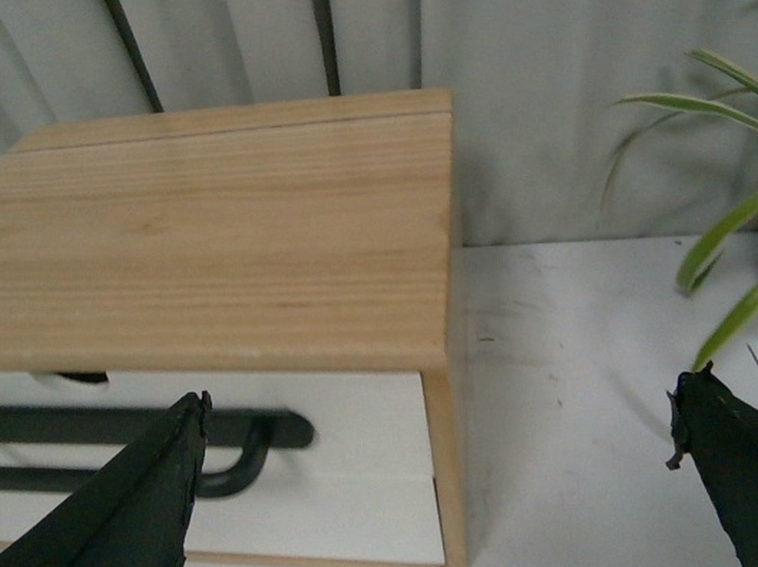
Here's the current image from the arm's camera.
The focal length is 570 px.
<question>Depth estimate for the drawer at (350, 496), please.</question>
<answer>The camera is 11.9 inches from the drawer at (350, 496).</answer>
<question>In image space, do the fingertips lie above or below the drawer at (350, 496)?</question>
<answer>The fingertips appear above the drawer at (350, 496) in the image.</answer>
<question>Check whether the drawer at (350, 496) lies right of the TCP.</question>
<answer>nope</answer>
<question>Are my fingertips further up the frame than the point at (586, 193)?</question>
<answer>Nope.</answer>
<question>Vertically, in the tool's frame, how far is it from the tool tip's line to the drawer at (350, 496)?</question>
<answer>Offset is 7.4 inches down.</answer>
